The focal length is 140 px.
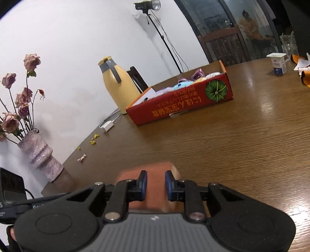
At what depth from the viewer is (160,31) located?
155.1cm

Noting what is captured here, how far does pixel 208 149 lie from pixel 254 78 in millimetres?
337

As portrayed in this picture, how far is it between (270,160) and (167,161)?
0.584ft

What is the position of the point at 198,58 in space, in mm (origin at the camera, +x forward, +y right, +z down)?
(1712, 602, -1144)

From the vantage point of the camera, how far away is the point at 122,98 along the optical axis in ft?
2.26

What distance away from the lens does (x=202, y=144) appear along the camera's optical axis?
25.1 centimetres

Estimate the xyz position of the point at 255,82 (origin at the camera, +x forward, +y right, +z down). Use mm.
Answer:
(333, 303, -177)

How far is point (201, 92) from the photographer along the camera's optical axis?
1.118 ft

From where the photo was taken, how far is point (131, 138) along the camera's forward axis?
43.4 centimetres

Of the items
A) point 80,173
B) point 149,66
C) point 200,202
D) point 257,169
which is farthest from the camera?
point 149,66

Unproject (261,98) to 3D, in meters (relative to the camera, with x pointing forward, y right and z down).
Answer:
(0.260, 0.248, -0.098)

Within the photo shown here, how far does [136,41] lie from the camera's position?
1450 mm

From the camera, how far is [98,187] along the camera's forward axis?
0.09 m

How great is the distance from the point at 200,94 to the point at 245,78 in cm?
21.7

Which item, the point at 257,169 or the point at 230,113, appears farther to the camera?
the point at 230,113

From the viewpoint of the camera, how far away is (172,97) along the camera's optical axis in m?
0.38

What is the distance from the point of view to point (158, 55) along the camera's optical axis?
1848mm

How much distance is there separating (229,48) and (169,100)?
116.0 centimetres

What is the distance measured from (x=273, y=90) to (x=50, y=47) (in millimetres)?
1169

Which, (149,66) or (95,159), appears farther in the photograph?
(149,66)

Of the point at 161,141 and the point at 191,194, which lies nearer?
the point at 191,194

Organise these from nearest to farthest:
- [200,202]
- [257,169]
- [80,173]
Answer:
[200,202] < [257,169] < [80,173]

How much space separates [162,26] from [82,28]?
1202 millimetres
